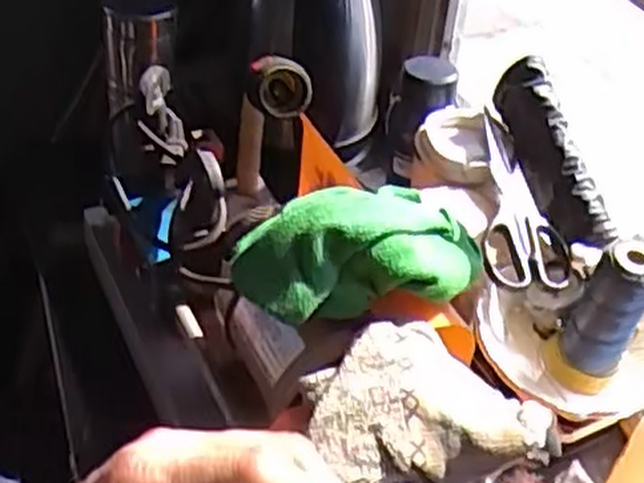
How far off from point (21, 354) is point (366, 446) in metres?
0.796

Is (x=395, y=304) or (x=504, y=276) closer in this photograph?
(x=395, y=304)

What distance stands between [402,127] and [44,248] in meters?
0.338

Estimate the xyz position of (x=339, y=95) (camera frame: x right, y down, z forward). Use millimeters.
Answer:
(15, -120, 709)

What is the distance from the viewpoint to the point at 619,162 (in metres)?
0.747

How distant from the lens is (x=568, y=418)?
599 millimetres

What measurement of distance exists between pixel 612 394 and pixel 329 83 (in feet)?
1.060

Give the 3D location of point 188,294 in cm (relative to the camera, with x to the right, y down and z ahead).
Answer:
(-9.3, 3.7, 60.3)

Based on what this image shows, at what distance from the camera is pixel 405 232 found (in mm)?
478

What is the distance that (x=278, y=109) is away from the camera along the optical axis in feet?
1.891

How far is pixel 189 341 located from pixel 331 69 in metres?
0.242

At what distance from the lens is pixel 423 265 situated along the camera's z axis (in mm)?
484

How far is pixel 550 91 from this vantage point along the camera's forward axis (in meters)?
0.679

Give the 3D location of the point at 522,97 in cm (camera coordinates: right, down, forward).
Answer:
(16.1, -11.6, 69.0)

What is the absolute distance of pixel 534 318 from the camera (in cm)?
64.8

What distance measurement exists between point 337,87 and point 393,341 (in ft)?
0.987

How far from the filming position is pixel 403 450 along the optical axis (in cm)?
40.9

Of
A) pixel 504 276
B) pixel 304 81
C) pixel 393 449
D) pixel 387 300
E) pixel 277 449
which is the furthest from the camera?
pixel 504 276

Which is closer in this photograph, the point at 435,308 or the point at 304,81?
the point at 435,308

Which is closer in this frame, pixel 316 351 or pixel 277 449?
pixel 277 449

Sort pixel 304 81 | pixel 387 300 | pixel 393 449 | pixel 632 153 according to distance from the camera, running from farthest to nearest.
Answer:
pixel 632 153 > pixel 304 81 > pixel 387 300 > pixel 393 449

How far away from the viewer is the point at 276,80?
58.2cm

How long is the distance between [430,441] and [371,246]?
11.2 centimetres
